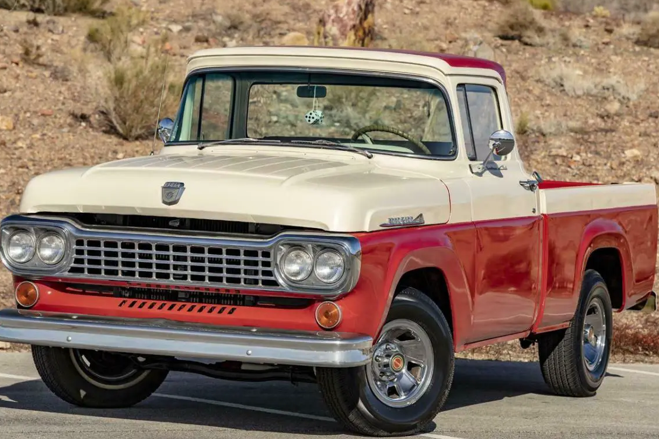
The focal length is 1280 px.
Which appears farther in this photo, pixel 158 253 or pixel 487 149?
pixel 487 149

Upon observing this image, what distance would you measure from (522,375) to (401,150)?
3.49 meters

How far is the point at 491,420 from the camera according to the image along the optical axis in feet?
25.7

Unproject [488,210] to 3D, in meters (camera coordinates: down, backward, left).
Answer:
(-0.05, -7.74, -0.96)

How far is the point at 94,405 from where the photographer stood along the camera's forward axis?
303 inches

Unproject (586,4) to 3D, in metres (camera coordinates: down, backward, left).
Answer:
(-5.77, -34.46, -6.92)

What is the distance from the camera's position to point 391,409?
6.88 metres

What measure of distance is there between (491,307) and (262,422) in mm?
1546

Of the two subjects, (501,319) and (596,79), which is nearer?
(501,319)

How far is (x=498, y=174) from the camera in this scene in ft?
26.8

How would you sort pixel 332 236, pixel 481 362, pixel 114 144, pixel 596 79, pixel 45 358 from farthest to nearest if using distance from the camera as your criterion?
pixel 596 79 > pixel 114 144 > pixel 481 362 > pixel 45 358 > pixel 332 236

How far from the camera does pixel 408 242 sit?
668cm

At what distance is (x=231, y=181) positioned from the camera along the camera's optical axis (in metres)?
6.58

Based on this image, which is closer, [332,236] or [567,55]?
[332,236]

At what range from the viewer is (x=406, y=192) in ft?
22.5

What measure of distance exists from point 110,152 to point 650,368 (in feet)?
38.4

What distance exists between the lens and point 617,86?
2516cm

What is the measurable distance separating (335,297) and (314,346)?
0.31 metres

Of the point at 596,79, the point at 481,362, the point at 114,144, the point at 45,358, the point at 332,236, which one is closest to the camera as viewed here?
the point at 332,236

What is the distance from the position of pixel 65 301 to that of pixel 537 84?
19716mm

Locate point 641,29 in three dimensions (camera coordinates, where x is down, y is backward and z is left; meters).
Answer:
(-4.24, -28.61, -6.97)

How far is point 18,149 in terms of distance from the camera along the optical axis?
67.0ft

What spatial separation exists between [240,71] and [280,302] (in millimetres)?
2290
